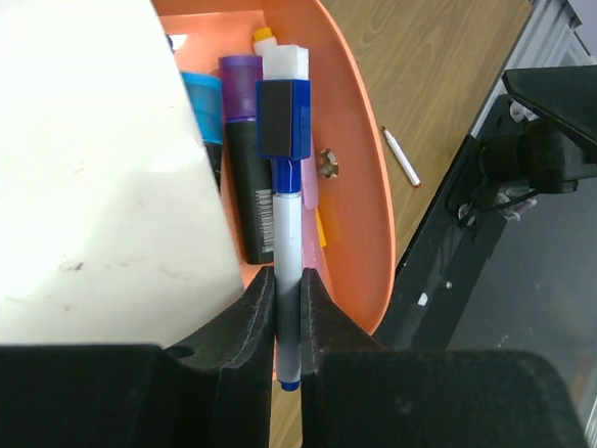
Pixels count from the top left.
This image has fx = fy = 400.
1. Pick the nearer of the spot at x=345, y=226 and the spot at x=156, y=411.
The spot at x=156, y=411, it seems.
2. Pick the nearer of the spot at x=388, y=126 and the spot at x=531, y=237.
The spot at x=388, y=126, it seems.
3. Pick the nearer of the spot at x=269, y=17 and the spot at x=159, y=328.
The spot at x=159, y=328, it seems.
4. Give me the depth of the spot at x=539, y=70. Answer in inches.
Approximately 7.5 inches.
